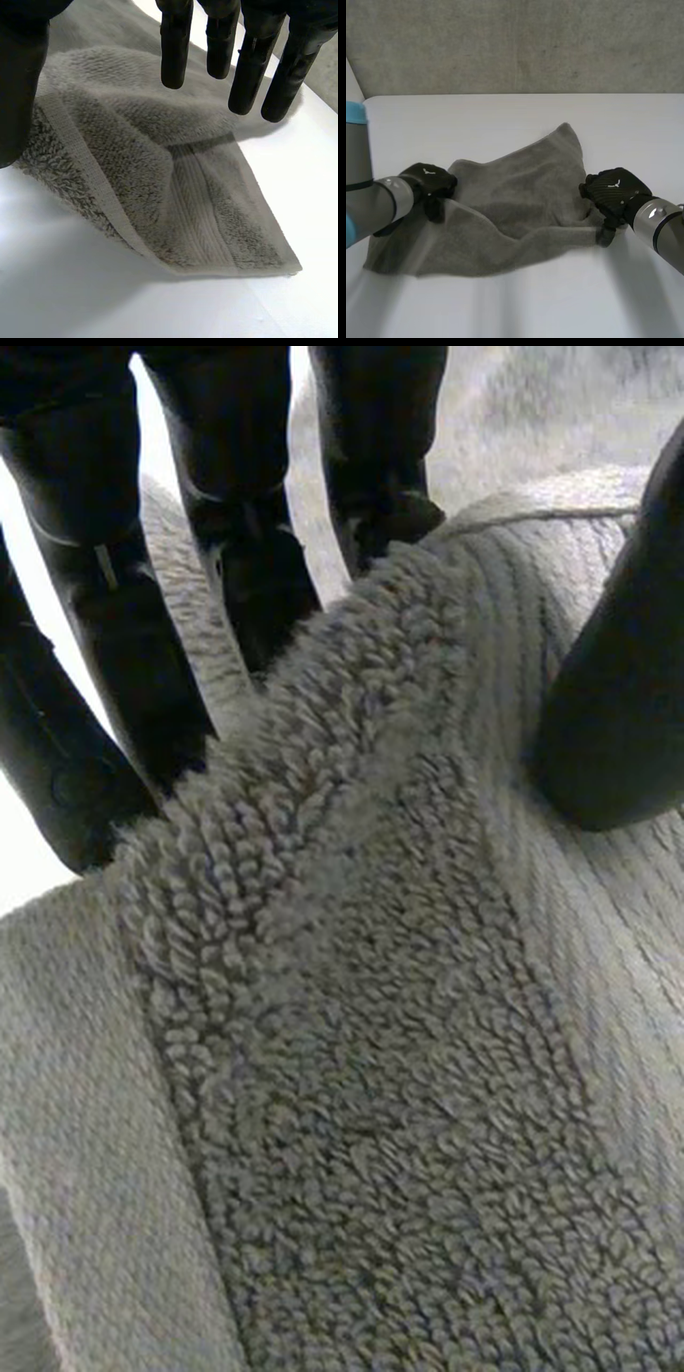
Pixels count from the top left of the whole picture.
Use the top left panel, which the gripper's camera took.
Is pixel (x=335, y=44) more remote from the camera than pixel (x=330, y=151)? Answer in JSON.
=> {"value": true}
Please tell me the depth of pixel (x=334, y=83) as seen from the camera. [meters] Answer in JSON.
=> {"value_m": 0.587}
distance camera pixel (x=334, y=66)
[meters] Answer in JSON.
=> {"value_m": 0.580}
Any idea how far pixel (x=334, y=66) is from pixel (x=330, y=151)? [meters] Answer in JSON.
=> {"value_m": 0.243}
